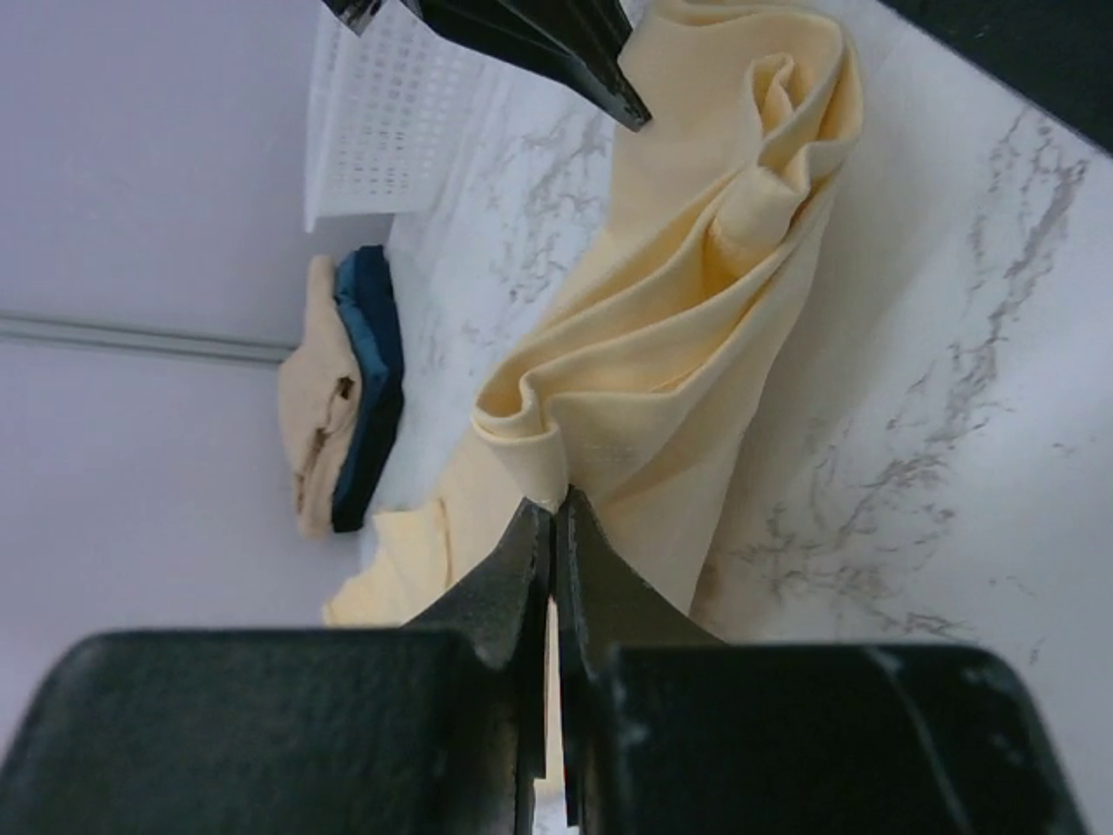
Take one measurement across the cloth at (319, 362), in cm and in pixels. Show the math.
Actual span: about 31.3 cm
Opposite edges: (319, 256), (319, 536)
Span in the image = 536 - 256 = 280 px
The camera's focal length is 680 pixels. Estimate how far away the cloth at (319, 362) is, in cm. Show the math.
Distance from the camera = focal length * actual span / span in the image = 680 * 31.3 / 280 = 76.0 cm
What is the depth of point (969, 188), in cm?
17.0
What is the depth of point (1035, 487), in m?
0.151
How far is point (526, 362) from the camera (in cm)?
14.4
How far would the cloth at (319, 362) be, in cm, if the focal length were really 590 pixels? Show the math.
Distance from the camera = focal length * actual span / span in the image = 590 * 31.3 / 280 = 66.0 cm
